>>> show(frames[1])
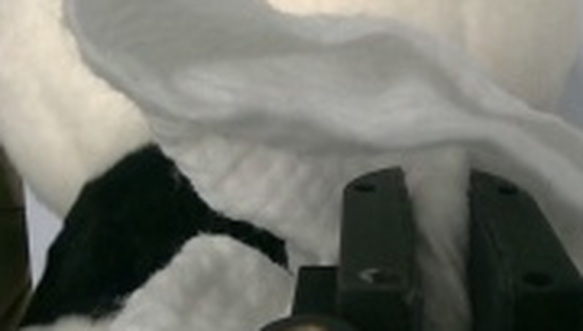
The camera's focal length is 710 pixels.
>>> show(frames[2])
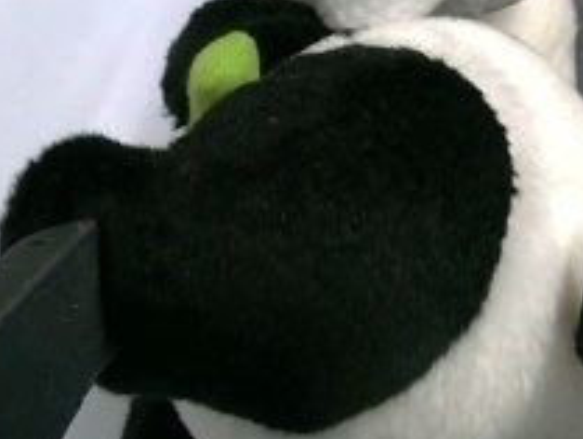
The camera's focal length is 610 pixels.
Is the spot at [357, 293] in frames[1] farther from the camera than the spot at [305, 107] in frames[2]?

no

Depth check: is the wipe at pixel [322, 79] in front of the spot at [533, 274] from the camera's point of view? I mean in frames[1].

no

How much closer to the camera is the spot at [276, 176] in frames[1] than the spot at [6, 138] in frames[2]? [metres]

0.165 m

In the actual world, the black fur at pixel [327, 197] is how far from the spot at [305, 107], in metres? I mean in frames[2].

0.019 m

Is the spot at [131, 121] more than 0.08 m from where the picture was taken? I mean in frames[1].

yes

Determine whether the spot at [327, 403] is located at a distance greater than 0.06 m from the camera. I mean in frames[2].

yes

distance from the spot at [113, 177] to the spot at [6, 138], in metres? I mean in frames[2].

0.211 m

